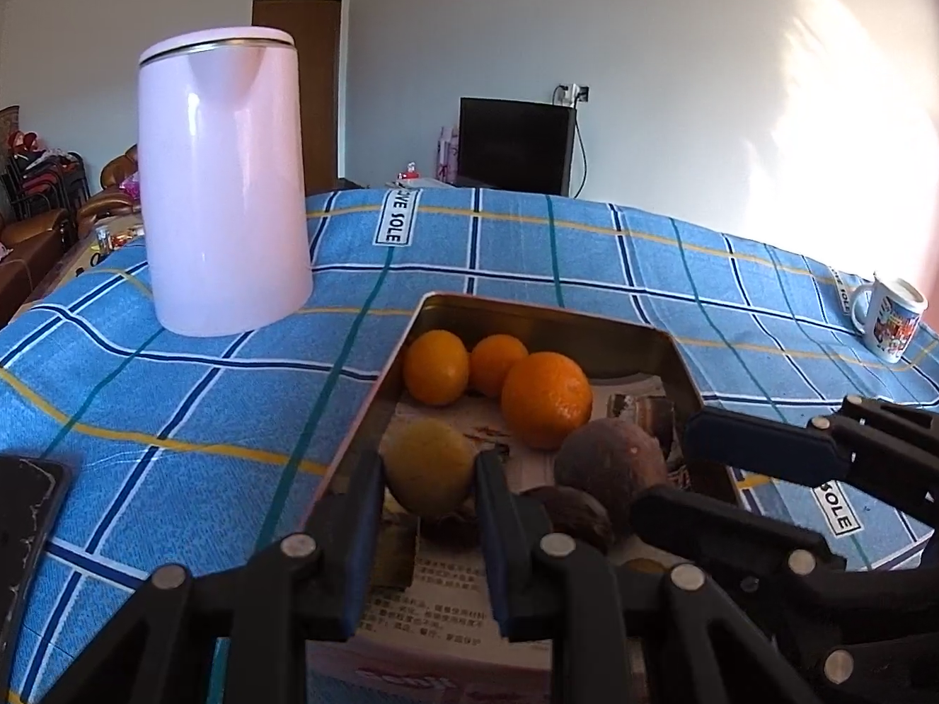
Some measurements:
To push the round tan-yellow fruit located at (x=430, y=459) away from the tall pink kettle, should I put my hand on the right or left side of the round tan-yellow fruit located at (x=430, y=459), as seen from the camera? left
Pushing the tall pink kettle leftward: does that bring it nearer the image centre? no
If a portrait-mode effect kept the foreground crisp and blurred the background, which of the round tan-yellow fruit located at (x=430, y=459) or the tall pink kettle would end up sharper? the round tan-yellow fruit
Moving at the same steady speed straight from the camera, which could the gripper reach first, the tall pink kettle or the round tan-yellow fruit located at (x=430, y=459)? the round tan-yellow fruit
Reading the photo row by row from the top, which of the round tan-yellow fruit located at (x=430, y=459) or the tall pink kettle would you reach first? the tall pink kettle
